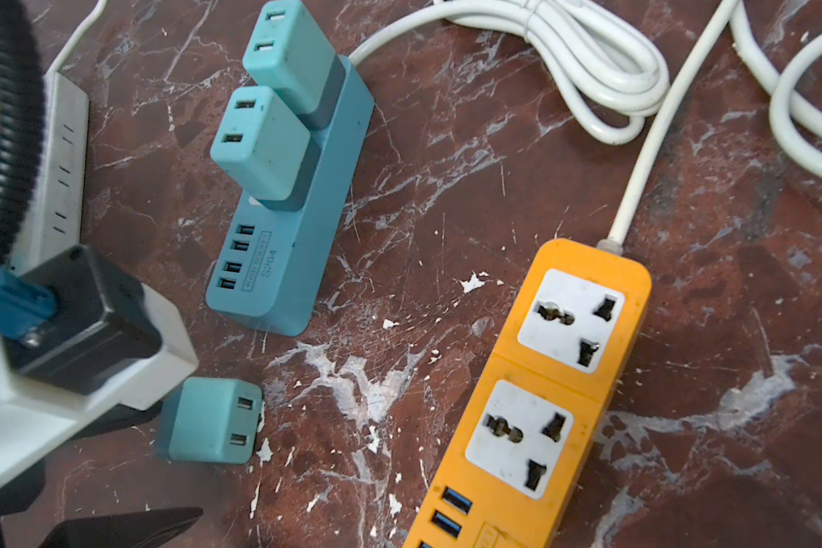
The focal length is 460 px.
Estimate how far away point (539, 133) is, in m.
0.255
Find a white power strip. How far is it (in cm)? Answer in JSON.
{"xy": [51, 230], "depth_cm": 33.8}
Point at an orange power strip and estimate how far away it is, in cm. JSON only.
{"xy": [495, 502], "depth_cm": 17.8}
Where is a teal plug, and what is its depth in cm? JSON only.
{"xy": [213, 406], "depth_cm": 24.0}
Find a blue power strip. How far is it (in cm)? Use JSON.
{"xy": [271, 263], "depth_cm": 24.8}
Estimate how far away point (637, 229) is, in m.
0.222
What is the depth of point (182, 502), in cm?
26.0
